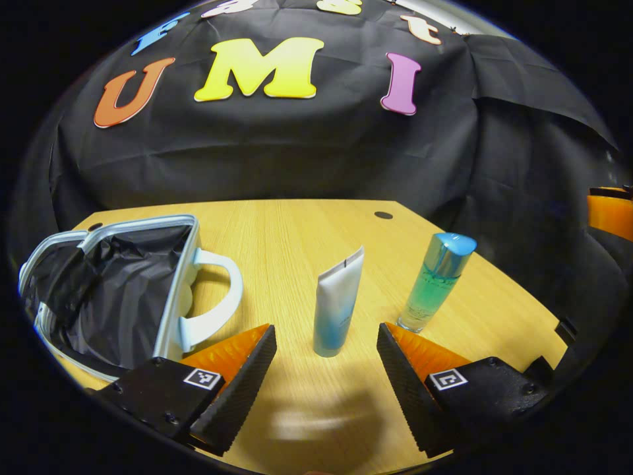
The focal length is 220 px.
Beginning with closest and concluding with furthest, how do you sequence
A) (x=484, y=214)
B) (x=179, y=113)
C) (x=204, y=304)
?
(x=204, y=304) → (x=179, y=113) → (x=484, y=214)

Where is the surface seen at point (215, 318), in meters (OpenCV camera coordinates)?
(-0.097, 0.087, 0.171)

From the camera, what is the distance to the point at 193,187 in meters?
0.521

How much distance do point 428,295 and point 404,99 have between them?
0.705 m

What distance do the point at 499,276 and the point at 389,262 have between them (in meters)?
0.262

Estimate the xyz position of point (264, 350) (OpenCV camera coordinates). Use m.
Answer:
(-0.034, 0.079, 0.111)

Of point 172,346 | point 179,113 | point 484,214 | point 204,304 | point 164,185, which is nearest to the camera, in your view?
point 172,346

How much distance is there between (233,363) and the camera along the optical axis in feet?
0.281

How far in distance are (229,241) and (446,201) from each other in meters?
0.745

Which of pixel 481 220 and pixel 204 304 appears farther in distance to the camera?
pixel 481 220

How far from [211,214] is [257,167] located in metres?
0.192

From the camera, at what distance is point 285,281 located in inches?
11.74

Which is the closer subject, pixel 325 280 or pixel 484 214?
pixel 325 280

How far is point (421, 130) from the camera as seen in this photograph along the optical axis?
0.586m

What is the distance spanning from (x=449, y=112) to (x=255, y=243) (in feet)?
2.684

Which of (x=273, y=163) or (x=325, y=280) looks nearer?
(x=325, y=280)

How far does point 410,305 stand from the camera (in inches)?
7.59

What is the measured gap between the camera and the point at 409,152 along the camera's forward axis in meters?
0.624

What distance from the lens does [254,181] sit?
570 mm

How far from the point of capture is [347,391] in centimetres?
14.8

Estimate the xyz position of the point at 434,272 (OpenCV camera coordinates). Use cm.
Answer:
(9.9, 3.3, 15.7)

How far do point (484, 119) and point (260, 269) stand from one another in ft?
3.128

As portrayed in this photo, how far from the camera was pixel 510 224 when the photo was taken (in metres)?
0.619
